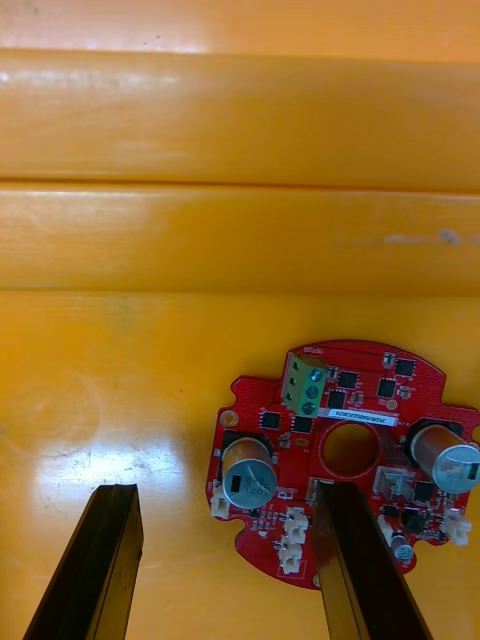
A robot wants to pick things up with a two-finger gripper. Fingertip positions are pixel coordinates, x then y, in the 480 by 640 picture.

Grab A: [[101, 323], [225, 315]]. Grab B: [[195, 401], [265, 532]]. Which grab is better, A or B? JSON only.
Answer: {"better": "B", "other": "misses"}

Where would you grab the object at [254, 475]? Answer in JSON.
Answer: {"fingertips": [[189, 469], [305, 454]]}

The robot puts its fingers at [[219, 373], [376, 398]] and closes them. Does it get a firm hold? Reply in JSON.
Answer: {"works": true}

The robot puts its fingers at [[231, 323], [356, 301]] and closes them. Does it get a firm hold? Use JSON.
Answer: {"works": false, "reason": "misses"}

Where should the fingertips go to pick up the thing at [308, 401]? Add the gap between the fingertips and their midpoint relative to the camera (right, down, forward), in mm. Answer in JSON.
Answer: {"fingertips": [[252, 370], [347, 389]], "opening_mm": 31, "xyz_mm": [22, 22, 124]}

